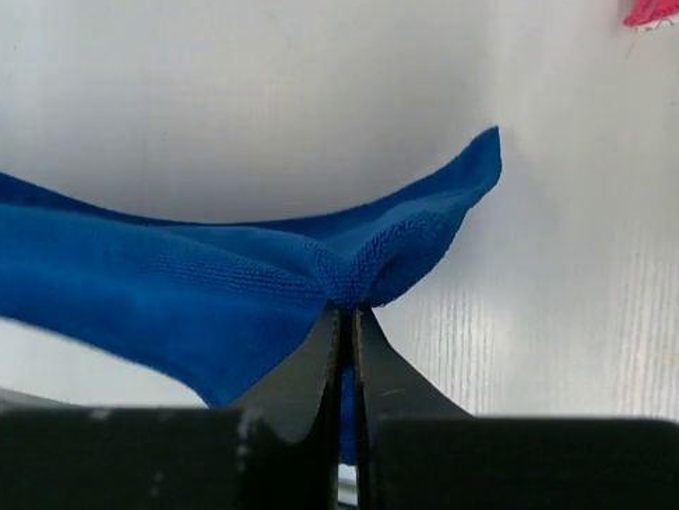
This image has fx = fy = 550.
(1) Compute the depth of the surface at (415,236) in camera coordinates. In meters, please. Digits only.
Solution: 0.160
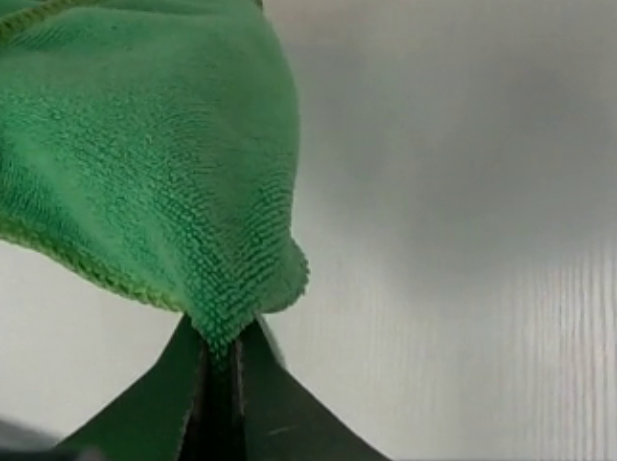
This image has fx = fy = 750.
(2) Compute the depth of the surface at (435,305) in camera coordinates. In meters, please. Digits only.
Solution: 0.351
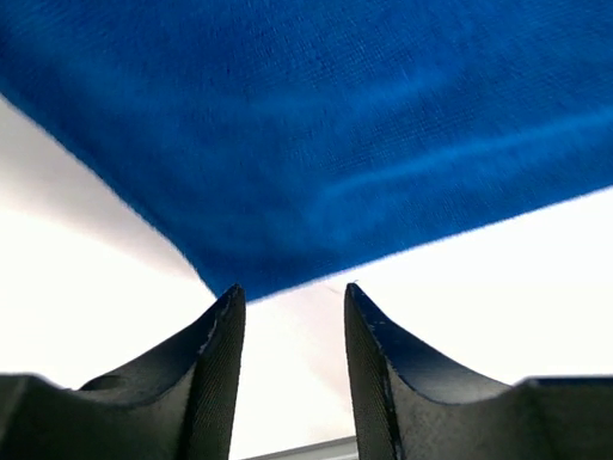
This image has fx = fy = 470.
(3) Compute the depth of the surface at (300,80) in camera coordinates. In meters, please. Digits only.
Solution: 0.116
